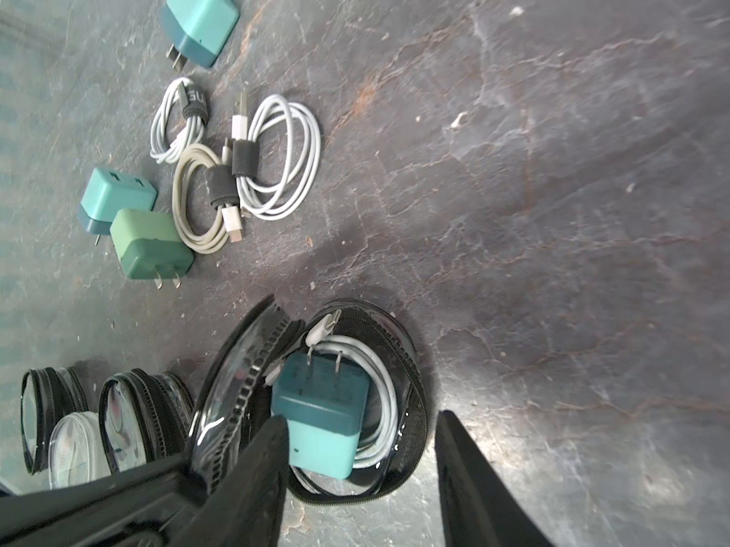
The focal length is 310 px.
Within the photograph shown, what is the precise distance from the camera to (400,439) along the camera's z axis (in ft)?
0.501

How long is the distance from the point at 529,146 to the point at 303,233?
12.6 cm

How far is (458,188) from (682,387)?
10.7 centimetres

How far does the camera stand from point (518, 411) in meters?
0.135

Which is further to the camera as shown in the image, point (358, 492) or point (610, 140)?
point (358, 492)

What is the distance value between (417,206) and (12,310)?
2.058 feet

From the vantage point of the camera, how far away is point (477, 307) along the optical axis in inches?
5.61

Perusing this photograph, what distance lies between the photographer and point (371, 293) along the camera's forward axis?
0.549ft

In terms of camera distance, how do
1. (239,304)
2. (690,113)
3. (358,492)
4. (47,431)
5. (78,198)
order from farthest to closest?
1. (78,198)
2. (47,431)
3. (239,304)
4. (358,492)
5. (690,113)

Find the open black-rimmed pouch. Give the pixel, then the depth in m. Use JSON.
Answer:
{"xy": [406, 379], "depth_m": 0.150}

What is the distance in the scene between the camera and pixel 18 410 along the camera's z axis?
0.428 m

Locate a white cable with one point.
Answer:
(377,374)

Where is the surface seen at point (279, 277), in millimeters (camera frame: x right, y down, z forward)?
(-56, 2, 198)

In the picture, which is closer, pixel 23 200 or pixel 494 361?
pixel 494 361

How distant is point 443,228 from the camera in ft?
0.489

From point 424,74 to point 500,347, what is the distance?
0.128 metres

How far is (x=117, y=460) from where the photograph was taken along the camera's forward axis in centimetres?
24.1

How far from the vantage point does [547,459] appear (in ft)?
0.429

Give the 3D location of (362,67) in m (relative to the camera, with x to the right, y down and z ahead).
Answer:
(-0.001, -0.108, 0.168)
